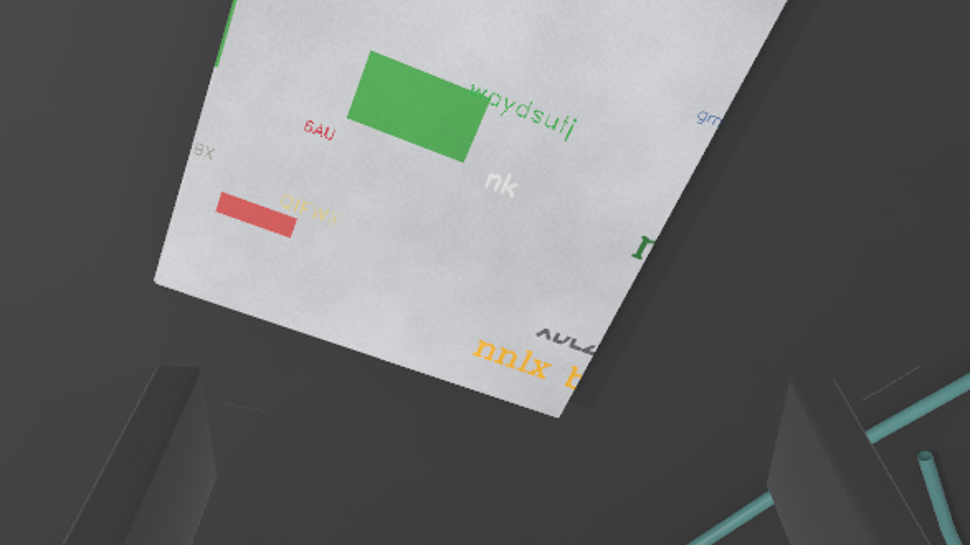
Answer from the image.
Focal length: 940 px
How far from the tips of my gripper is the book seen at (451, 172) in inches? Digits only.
6.5
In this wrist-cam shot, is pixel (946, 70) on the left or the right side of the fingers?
right
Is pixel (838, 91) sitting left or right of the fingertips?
right
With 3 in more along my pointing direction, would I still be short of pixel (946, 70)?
Yes.
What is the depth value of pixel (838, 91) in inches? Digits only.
10.2
